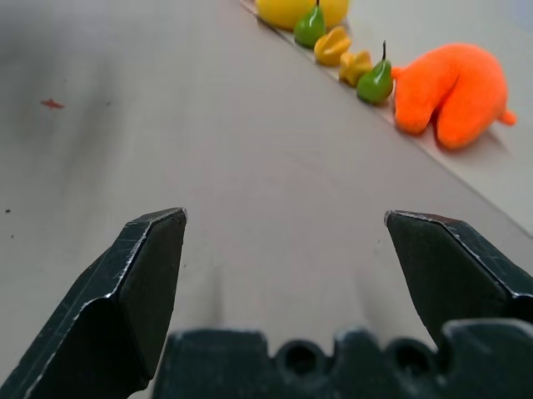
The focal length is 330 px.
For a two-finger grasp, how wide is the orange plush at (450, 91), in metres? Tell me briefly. 0.094 m, roughly.
